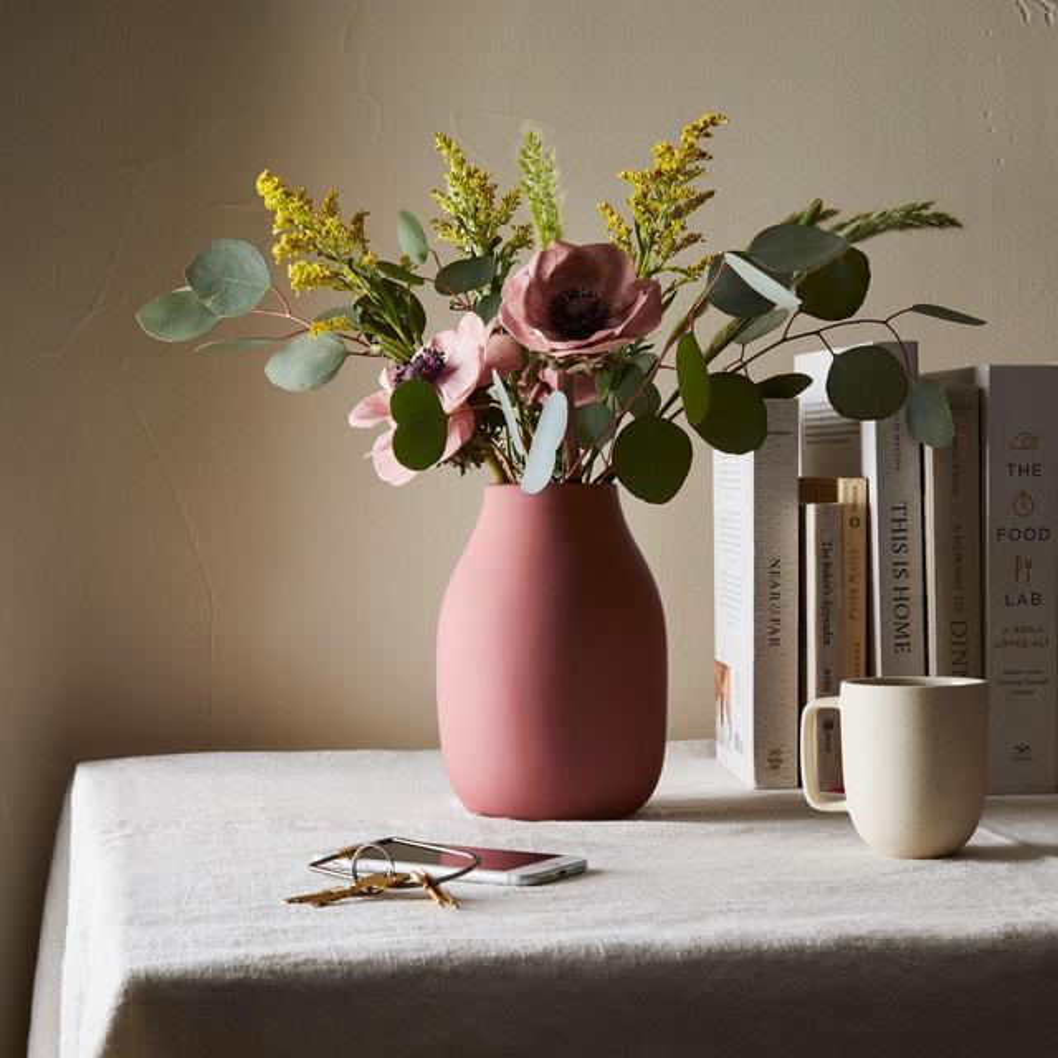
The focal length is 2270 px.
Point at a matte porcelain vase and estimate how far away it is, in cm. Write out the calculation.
Location: (552, 660)
Edge pixels: (552, 485), (552, 819)
Size in the image = 819 - 485 = 334 px
Actual size ≈ 19.8 cm
Depth = focal length × actual size / size in the image = 2270 × 19.8 / 334 = 134.6 cm
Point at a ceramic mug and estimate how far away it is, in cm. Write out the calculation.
Location: (906, 761)
Edge pixels: (881, 676), (933, 855)
Size in the image = √((933 - 881)² + (855 - 676)²) = 186 px
Actual size ≈ 10.1 cm
Depth = focal length × actual size / size in the image = 2270 × 10.1 / 186 = 123.3 cm
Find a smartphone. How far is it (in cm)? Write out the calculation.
Location: (483, 873)
Edge pixels: (338, 860), (586, 870)
Size in the image = √((586 - 338)² + (870 - 860)²) = 248 px
Actual size ≈ 13.1 cm
Depth = focal length × actual size / size in the image = 2270 × 13.1 / 248 = 119.9 cm
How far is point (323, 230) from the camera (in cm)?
134.9
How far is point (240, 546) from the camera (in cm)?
166.5
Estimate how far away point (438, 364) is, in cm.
133.4
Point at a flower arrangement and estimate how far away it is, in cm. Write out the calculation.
Location: (567, 319)
Edge pixels: (144, 306), (977, 319)
Size in the image = √((977 - 144)² + (319 - 306)²) = 833 px
Actual size ≈ 49.7 cm
Depth = focal length × actual size / size in the image = 2270 × 49.7 / 833 = 135.4 cm
